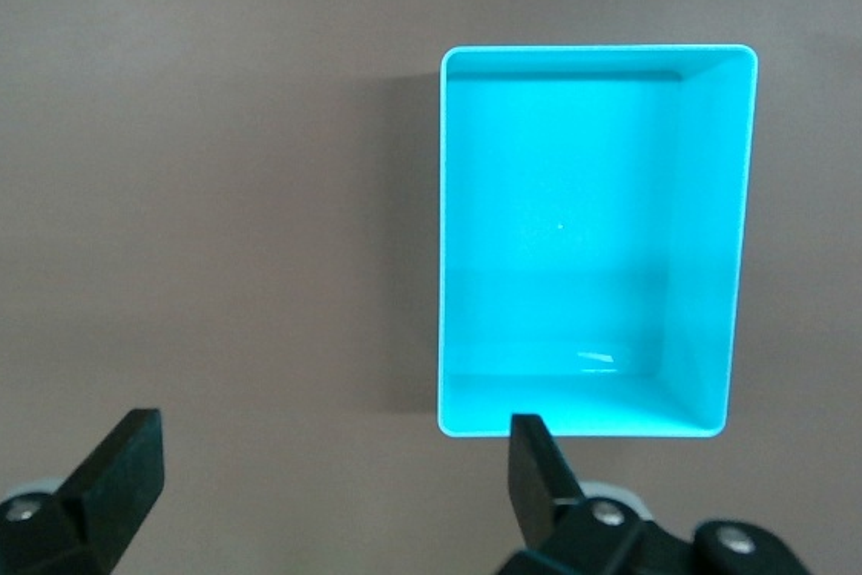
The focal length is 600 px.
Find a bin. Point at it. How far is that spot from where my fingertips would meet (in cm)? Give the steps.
Where the fingertips would meet: pixel (342, 425), depth ≈ 16.4 cm
Bin: pixel (706, 236), depth ≈ 51.7 cm
Ahead = object depth - fingertip depth = 51.7 - 16.4 = 35.3 cm
Right of the fingertips ≈ 29.6 cm
Down from the fingertips ≈ -3.6 cm
Straight-line distance = √(ahead² + right² + down²) = √(35.3² + 29.6² + (-3.6)²) = 46.2 cm
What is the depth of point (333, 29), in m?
0.548
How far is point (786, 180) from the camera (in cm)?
55.8
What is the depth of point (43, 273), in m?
0.587
